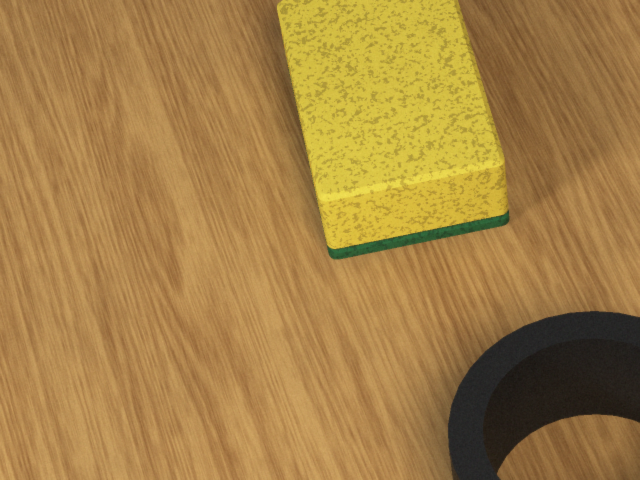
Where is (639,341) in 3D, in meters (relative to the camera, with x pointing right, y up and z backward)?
(0.113, -0.036, -0.777)

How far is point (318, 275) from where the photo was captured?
0.87 metres

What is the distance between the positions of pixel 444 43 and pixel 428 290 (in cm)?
10.4

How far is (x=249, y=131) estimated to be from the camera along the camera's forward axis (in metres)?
0.93

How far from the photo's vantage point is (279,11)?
3.005ft

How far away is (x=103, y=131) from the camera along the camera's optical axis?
36.91 inches

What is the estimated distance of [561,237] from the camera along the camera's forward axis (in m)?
0.87

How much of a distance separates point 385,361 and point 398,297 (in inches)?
1.23

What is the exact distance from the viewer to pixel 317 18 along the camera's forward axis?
90.9 cm

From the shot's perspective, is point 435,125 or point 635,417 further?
point 435,125

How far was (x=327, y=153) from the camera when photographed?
86.1 cm

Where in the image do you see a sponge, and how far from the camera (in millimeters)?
(393, 122), 868 millimeters

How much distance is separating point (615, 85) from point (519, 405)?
0.18 m

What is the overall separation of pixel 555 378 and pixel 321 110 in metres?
0.15

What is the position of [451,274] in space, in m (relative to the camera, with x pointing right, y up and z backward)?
(0.052, -0.014, -0.867)

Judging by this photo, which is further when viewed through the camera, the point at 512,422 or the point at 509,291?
the point at 509,291

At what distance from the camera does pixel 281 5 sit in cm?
91.6
